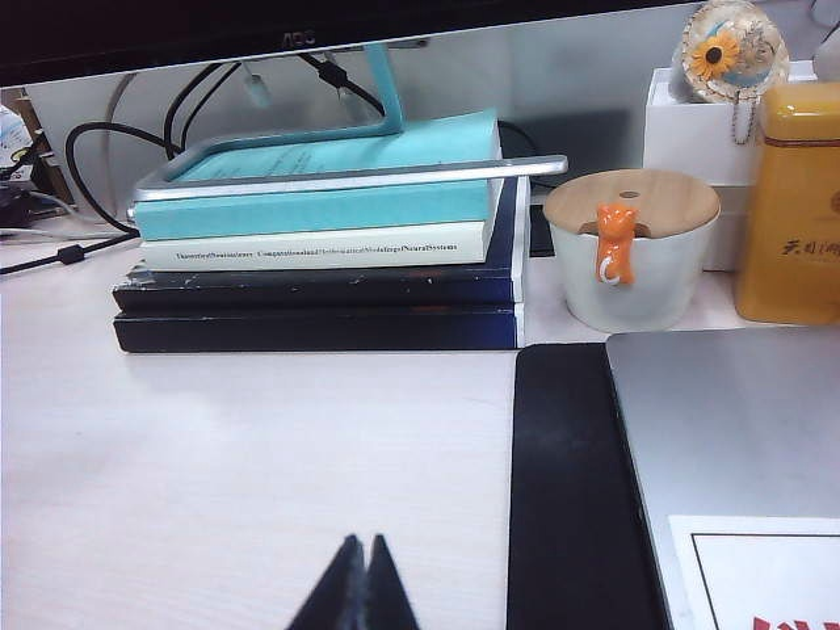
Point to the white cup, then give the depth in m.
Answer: (637,257), 0.345 m
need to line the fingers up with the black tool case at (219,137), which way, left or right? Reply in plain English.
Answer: I can't see the black tool case here.
